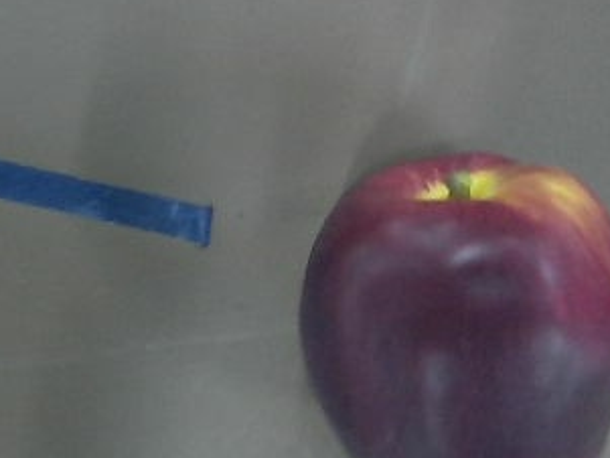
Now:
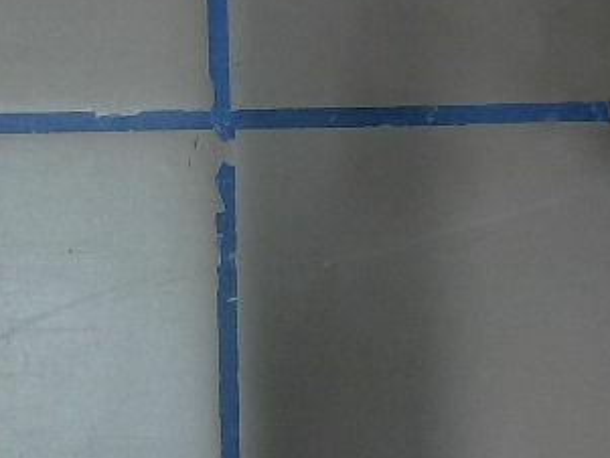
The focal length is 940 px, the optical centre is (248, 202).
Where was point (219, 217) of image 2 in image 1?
out of view
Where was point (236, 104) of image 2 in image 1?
out of view
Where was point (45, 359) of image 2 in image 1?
out of view
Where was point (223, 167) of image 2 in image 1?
out of view
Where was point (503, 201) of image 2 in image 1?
out of view
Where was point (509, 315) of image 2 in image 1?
out of view
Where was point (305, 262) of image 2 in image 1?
out of view
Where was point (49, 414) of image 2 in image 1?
out of view
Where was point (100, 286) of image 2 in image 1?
out of view
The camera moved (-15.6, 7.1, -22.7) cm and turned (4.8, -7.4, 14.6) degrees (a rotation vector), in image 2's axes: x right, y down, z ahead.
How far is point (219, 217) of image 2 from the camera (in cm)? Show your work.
In image 1: out of view, so can't triangulate
Depth by eye ≈ 47.1 cm
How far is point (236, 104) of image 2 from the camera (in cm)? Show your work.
In image 1: out of view, so can't triangulate
Depth by eye ≈ 46.5 cm
